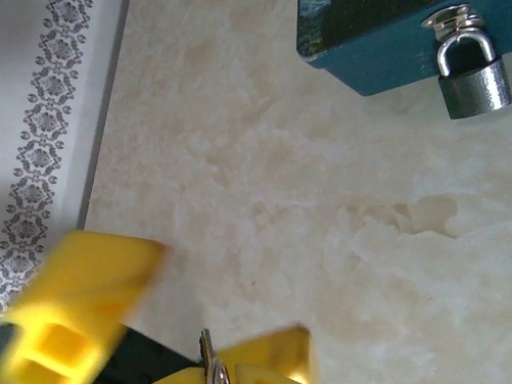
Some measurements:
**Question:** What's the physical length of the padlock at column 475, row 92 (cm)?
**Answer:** 5.0 centimetres.

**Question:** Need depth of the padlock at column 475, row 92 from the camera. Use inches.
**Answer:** 9.1 inches.

